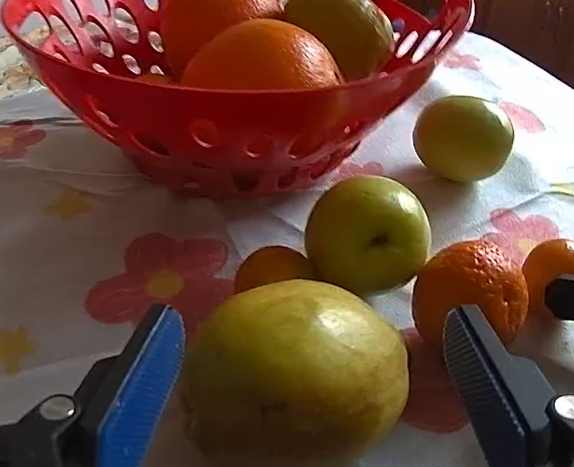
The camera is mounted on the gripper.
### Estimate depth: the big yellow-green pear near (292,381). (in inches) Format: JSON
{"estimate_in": 4.3}

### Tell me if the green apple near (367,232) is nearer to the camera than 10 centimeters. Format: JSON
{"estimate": false}

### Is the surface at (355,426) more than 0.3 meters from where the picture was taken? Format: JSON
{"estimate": false}

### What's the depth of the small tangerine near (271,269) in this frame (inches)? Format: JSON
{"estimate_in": 6.7}

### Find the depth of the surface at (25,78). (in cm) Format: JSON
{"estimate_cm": 92.9}

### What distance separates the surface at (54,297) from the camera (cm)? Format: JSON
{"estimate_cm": 19.1}

